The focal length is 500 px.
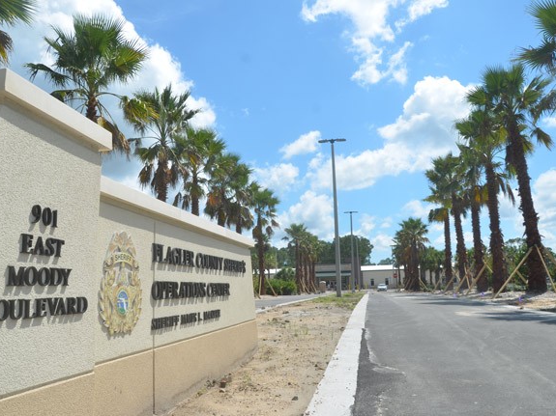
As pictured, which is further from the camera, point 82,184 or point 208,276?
point 208,276

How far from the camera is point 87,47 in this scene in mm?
13911

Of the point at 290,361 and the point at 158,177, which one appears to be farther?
the point at 158,177

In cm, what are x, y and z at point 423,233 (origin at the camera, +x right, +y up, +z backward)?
(2185, -379, -7499)

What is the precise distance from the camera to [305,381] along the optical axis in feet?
24.8

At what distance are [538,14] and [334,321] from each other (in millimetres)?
13757

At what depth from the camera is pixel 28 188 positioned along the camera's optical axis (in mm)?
3635

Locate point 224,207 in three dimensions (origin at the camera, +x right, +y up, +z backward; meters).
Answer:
(-3.83, 0.07, -35.68)

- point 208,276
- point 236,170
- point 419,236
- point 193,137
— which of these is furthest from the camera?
point 419,236

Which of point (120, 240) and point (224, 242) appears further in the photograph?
point (224, 242)

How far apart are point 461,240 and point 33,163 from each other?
41.4 meters

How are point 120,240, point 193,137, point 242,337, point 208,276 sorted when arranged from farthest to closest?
1. point 193,137
2. point 242,337
3. point 208,276
4. point 120,240

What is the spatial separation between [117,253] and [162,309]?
1257 millimetres

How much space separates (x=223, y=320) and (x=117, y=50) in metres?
9.57

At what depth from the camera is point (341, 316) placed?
19607 millimetres

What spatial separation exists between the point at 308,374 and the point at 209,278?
2.25 meters

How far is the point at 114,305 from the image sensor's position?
4947 millimetres

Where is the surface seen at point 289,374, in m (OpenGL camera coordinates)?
(0.19, -2.72, -8.11)

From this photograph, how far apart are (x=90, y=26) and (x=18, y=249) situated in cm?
1197

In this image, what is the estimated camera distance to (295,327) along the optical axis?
15.0 meters

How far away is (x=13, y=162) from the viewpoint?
349 cm

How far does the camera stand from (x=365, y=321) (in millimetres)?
16345

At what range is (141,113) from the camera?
1488 centimetres
